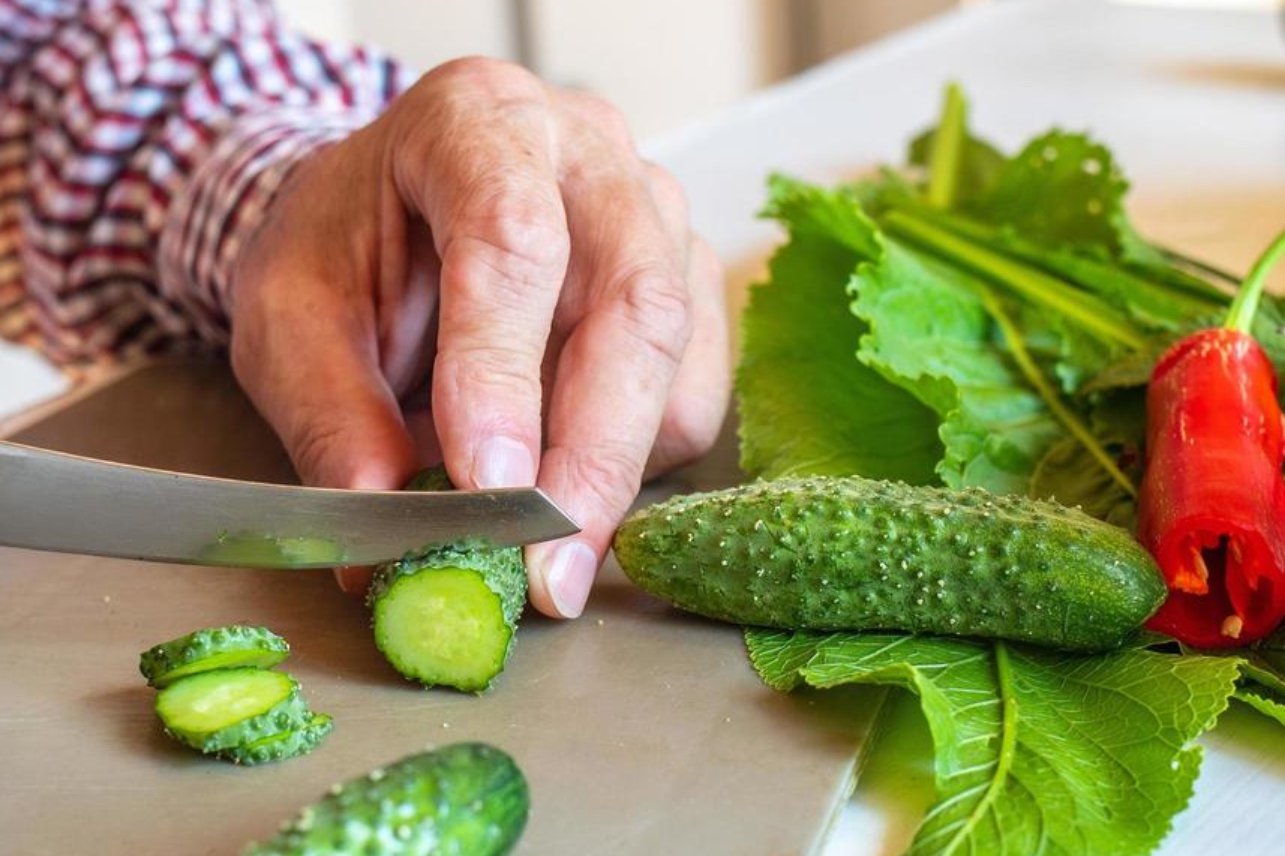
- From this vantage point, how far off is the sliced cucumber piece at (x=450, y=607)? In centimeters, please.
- 65.0 cm
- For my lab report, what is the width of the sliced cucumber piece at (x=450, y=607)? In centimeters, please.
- 3.2 cm
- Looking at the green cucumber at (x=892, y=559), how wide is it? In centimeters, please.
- 3.0 cm
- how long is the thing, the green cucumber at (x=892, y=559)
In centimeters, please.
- 11.5 cm
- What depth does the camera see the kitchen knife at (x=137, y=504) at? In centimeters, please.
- 68.2 cm
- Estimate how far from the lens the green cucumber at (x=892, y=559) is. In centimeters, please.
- 64.4 cm
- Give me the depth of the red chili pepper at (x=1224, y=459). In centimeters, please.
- 65.6 cm
